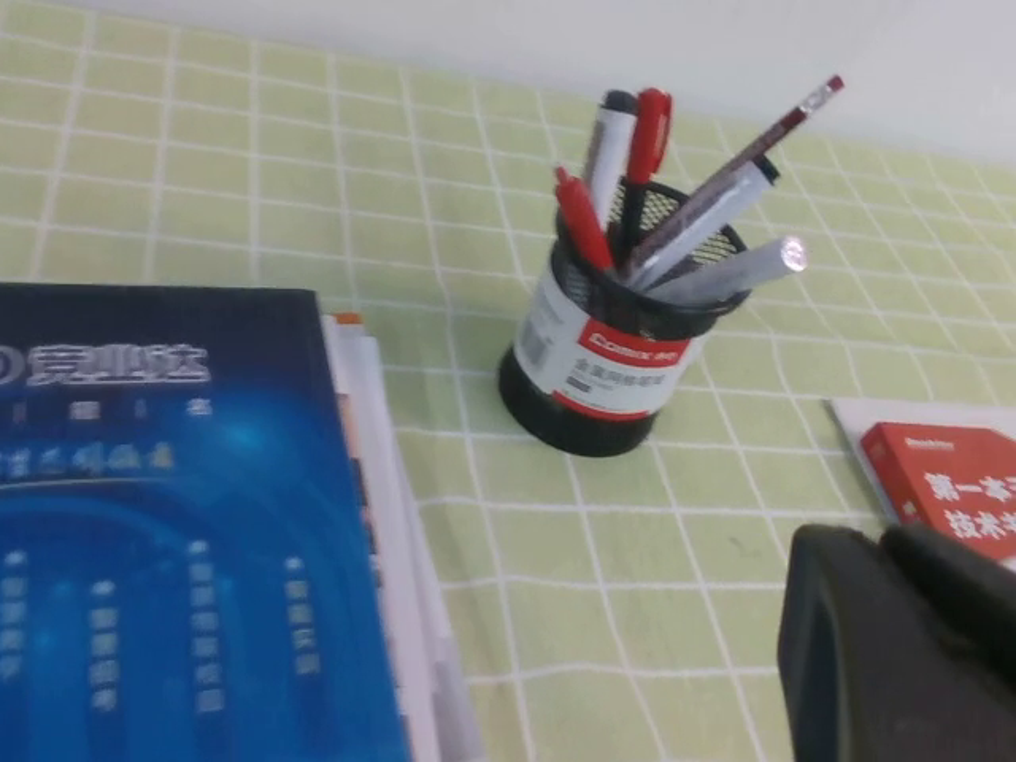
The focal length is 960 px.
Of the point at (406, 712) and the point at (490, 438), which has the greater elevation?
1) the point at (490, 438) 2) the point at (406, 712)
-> 2
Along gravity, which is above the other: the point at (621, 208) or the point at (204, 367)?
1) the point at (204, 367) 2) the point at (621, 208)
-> 2
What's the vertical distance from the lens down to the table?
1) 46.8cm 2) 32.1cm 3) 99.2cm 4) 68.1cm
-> 2
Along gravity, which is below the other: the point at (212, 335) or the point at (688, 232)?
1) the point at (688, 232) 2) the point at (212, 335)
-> 2
